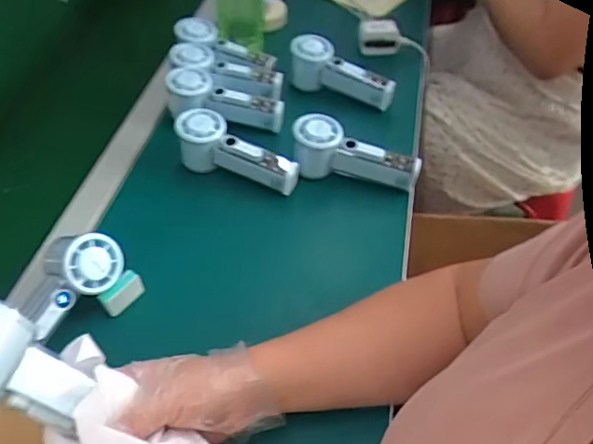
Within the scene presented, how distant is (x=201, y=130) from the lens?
2.070 feet

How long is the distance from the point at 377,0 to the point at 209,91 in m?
0.466

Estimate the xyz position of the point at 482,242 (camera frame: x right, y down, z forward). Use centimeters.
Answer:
(37.5, 4.2, 108.5)

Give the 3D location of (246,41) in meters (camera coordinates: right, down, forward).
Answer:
(-0.076, -0.273, 0.814)

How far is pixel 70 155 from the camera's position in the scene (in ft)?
5.151

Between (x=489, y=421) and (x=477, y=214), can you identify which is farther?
(x=477, y=214)

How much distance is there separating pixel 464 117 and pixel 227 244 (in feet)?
1.724

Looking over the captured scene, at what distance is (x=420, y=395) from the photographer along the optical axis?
346mm

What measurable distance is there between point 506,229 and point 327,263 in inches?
20.87

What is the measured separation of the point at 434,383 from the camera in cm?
34.0

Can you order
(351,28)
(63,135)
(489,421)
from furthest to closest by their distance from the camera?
(63,135) → (351,28) → (489,421)

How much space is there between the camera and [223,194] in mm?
670

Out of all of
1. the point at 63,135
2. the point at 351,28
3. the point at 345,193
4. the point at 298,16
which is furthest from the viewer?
the point at 63,135

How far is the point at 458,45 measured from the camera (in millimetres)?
1086

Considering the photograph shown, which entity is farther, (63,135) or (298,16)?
(63,135)

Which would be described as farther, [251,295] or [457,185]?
[457,185]

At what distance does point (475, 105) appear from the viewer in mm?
990

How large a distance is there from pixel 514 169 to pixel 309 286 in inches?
18.77

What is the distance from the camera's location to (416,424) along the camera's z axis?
0.327 m

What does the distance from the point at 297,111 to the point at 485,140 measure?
0.385 metres

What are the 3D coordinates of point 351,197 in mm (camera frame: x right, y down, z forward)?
(69, -31, 671)

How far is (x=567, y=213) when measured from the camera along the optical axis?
3.561ft

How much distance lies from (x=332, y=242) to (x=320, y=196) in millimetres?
69
